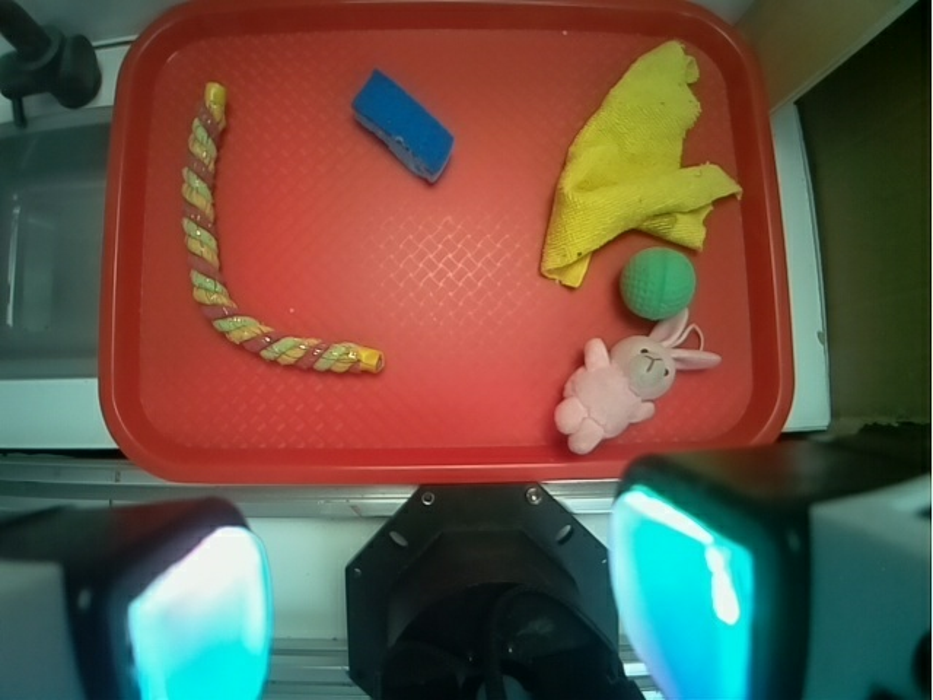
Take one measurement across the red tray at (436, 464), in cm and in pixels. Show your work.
Actual span: about 41.7 cm
Edge pixels: (107, 242), (780, 242)
Span in the image = 780 - 107 = 673 px
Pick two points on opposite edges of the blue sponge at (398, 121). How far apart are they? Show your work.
Actual span: about 7.2 cm
Edge pixels: (362, 86), (445, 166)
Span in the image = sqrt((445 - 362)^2 + (166 - 86)^2) = 115 px
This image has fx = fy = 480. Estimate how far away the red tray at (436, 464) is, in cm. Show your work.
Depth = focal length * actual span / span in the image = 480 * 41.7 / 673 = 29.7 cm
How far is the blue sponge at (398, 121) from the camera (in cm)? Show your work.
Depth = focal length * actual span / span in the image = 480 * 7.2 / 115 = 30.1 cm
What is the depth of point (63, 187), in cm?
31.1
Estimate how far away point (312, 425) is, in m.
0.292
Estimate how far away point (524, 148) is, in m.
0.300
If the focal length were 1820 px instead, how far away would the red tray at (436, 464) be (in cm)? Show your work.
Depth = focal length * actual span / span in the image = 1820 * 41.7 / 673 = 112.8 cm
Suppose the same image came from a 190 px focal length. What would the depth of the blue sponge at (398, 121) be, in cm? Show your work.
Depth = focal length * actual span / span in the image = 190 * 7.2 / 115 = 11.9 cm
